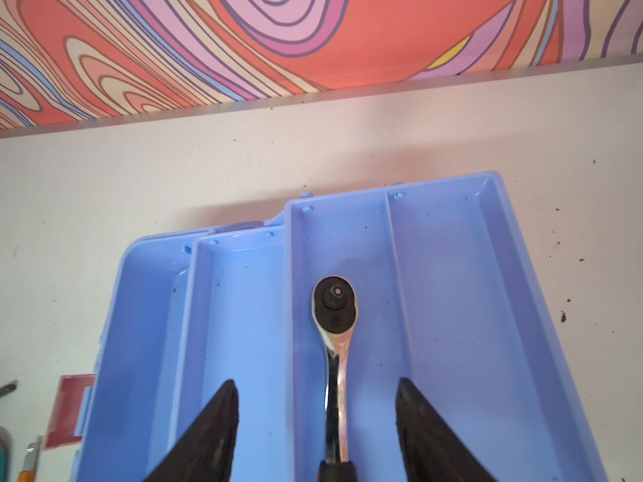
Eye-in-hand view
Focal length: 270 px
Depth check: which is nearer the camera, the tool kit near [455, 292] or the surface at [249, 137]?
The tool kit near [455, 292], it seems.

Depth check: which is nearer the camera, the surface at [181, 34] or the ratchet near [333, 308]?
The ratchet near [333, 308], it seems.

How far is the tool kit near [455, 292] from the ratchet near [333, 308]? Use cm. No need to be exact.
It's about 7 centimeters.

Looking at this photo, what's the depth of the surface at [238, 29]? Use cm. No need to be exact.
I'd say 34 centimeters.

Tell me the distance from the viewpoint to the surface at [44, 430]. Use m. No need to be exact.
Estimated at 0.28 meters.

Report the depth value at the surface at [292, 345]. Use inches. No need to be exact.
Roughly 5 inches.

